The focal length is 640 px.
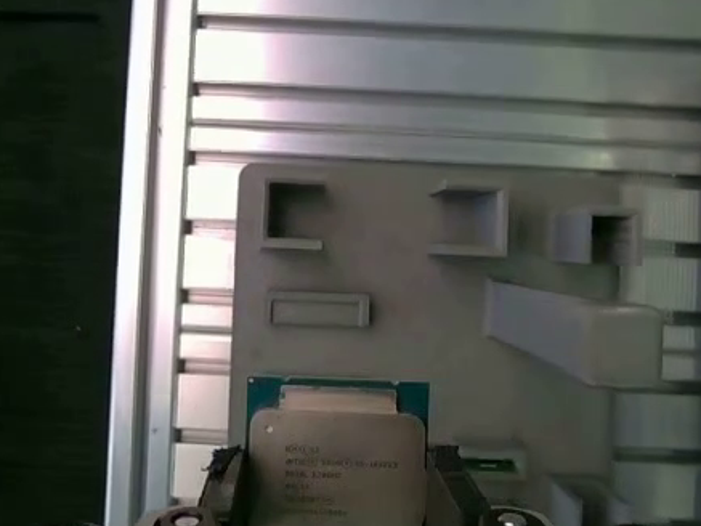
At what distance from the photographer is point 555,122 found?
14.77 inches

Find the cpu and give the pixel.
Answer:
[334,480]

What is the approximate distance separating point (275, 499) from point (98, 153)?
3.693 feet

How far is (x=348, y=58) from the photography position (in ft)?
1.193

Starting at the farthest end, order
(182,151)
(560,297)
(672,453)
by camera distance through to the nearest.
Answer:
(672,453) > (182,151) > (560,297)

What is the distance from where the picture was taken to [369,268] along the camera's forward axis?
1.189ft

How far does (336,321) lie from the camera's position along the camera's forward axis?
13.75 inches

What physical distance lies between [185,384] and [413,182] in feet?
0.569

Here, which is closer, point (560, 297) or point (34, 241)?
point (560, 297)

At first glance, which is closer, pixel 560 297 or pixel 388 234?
pixel 560 297

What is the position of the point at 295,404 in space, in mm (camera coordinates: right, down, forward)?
(-13, 34, 156)

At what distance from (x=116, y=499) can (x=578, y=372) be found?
0.266 meters

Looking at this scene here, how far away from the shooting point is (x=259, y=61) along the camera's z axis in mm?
359

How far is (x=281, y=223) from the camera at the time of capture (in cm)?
35.8

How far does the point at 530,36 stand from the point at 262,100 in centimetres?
16.2

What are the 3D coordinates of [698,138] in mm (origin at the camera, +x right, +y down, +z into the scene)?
(202, -73, 383)

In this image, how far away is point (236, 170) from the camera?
361mm

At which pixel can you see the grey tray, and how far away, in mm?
(427, 313), 366 mm

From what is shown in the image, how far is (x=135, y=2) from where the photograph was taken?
0.350 m
